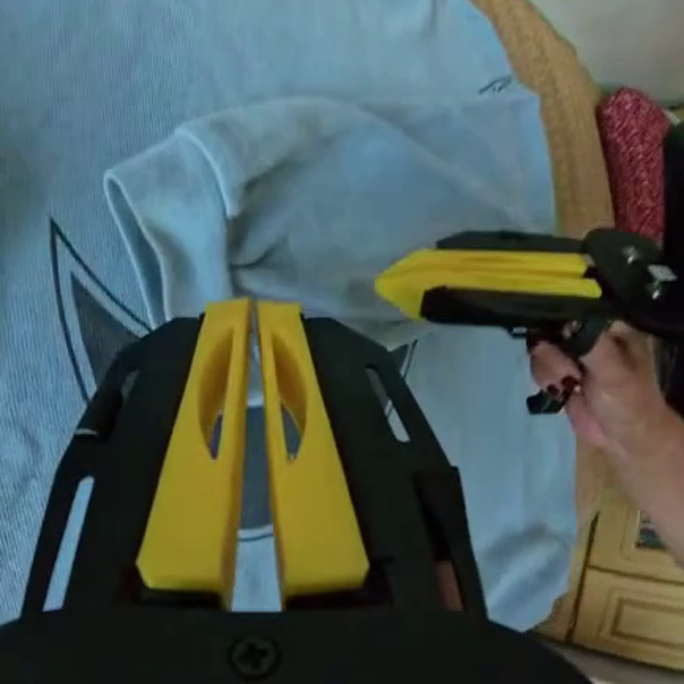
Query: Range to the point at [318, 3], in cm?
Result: 29.7 cm
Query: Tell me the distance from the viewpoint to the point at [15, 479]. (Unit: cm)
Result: 16.5 cm
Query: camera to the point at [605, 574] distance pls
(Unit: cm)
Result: 132.6 cm
